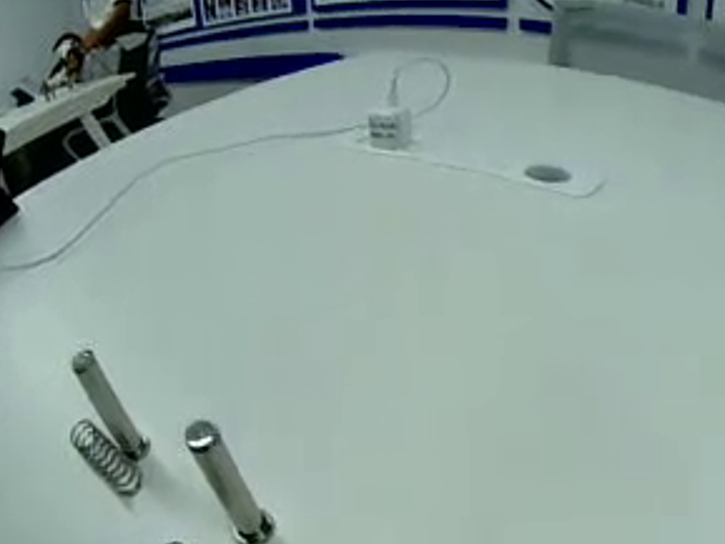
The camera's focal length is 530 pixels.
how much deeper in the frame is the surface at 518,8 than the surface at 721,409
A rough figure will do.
About 1821 millimetres.
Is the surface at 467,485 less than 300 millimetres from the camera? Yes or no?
Yes.
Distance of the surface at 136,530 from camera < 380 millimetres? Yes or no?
Yes.
